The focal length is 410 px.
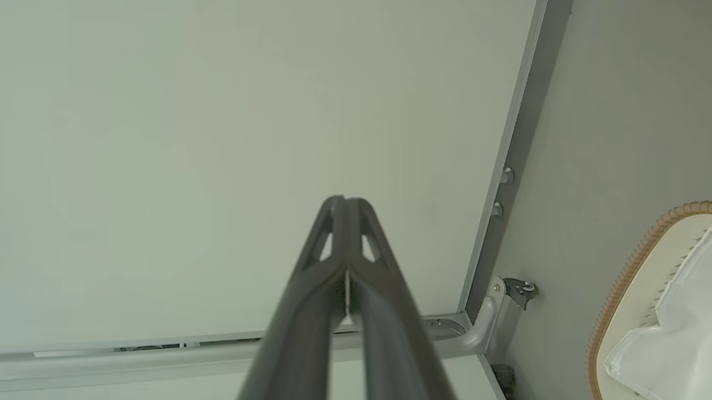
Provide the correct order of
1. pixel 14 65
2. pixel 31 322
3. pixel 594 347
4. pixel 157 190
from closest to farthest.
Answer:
pixel 594 347, pixel 14 65, pixel 157 190, pixel 31 322

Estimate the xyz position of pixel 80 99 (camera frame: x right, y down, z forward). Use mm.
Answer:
(-446, -162, 614)

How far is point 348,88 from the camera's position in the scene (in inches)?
26.91

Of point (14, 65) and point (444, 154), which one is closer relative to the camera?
point (14, 65)

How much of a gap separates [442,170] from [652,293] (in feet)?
1.386

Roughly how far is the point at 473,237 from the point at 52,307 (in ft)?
3.093

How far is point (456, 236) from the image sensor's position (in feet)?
2.972

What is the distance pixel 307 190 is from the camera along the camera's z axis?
0.787 metres

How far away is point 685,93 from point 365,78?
0.434m

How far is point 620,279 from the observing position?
0.436 meters

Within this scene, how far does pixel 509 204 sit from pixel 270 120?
55.7 centimetres

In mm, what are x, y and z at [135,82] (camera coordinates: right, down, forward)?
(-357, -190, 621)

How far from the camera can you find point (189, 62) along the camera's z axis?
2.036ft

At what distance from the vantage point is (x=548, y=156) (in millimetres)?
771

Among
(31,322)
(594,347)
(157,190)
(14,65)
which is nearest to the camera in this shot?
(594,347)

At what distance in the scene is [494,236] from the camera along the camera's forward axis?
39.00 inches

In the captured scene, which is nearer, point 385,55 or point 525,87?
point 385,55

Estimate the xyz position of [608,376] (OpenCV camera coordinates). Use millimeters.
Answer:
(288, 201, 482)

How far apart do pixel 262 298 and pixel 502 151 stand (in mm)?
603

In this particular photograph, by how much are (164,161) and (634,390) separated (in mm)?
750

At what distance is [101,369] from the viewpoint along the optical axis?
2.741 ft

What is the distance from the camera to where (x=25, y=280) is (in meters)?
0.801

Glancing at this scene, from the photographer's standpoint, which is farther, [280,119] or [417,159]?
[417,159]
